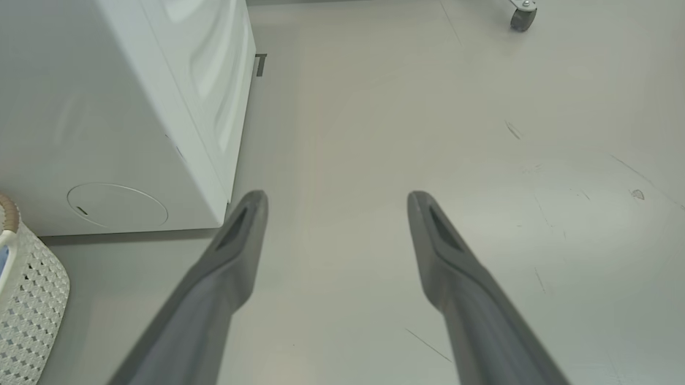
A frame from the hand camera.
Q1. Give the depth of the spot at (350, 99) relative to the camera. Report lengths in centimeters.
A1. approximately 66.7 cm

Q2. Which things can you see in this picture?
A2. Washing machine, white basket, caster wheel, gripper fingers, floor

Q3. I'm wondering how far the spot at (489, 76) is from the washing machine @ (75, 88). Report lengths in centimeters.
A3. approximately 67.6 cm

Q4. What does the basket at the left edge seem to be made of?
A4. White plastic, by the look of it

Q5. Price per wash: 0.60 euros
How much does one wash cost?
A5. One wash costs 0.60 euros.

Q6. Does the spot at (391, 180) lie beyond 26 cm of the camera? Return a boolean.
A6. true

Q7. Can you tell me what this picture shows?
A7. Two grey gripper fingers reach over a scuffed pale floor, with a white washing machine and part of a white perforated basket on the left and a caster wheel near the top right.

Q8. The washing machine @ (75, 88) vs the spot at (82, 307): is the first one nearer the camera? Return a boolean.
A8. true

